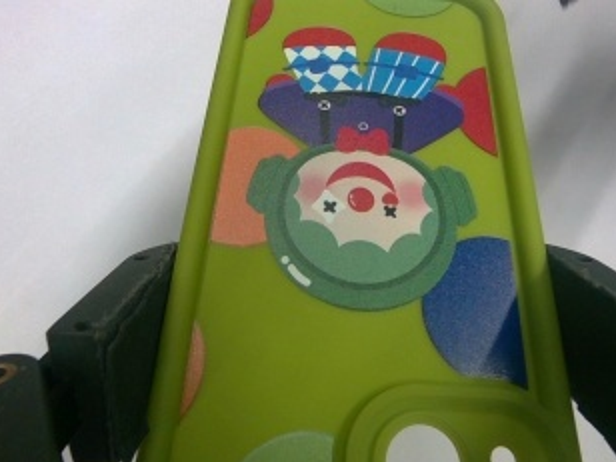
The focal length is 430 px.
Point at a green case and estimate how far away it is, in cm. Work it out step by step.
Position in the image: (361, 339)
Edges: (181, 240), (543, 240)
Span in pixels = 543 - 181 = 362 px
Actual span: about 6.8 cm
Depth = focal length * actual span / span in pixels = 430 * 6.8 / 362 = 8.1 cm
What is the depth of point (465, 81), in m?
0.096
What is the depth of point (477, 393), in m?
0.069
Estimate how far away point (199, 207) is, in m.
0.084
